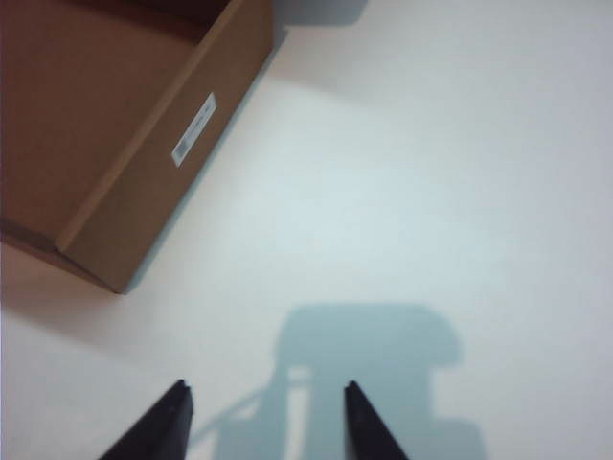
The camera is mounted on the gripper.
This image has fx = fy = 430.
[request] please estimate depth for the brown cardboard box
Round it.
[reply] 11 in
